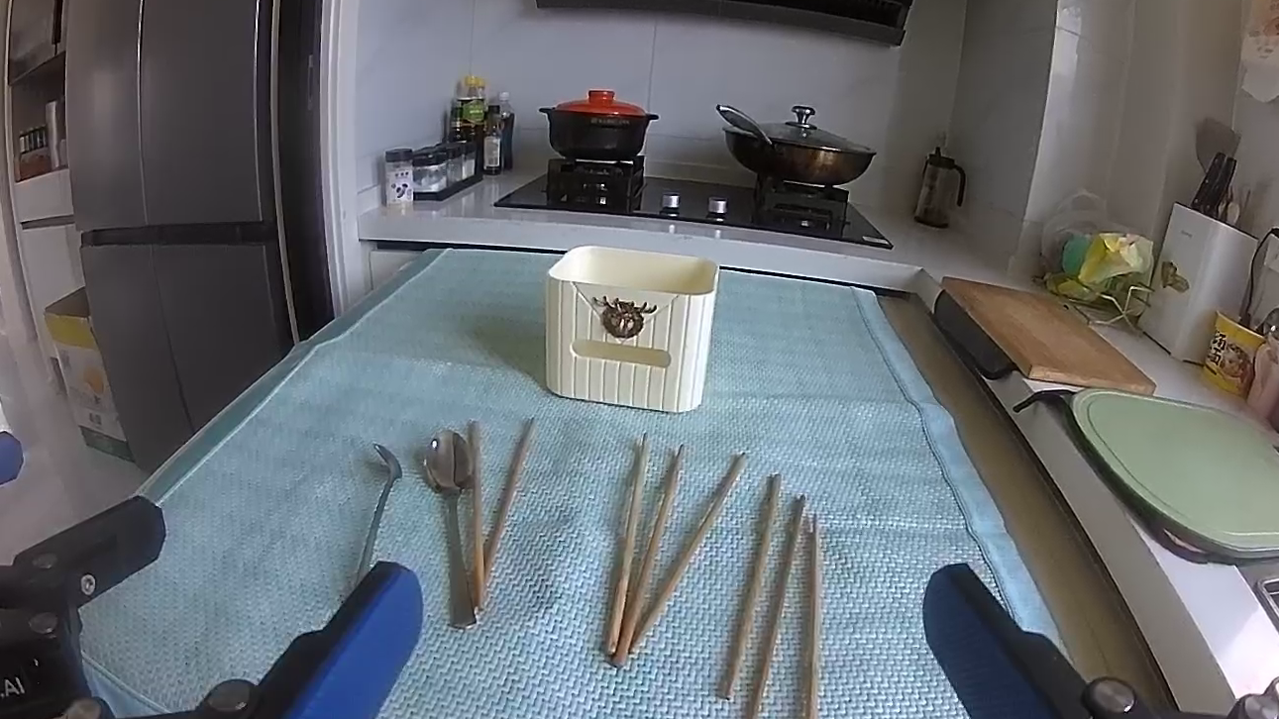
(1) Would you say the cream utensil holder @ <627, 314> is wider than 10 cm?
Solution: Yes.
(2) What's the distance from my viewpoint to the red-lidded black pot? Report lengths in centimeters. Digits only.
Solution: 114.6
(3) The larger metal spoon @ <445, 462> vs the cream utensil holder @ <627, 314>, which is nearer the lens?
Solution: larger metal spoon
